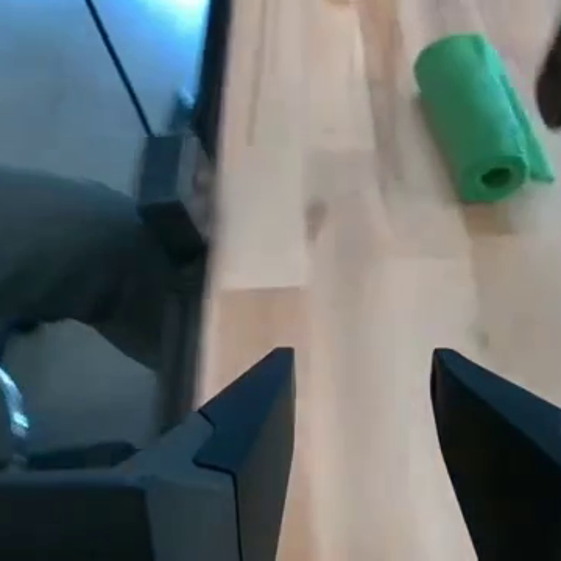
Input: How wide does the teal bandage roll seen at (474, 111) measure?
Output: Probably around 2.0 inches.
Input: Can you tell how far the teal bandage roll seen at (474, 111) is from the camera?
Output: The teal bandage roll seen at (474, 111) sits about 10.8 inches away.
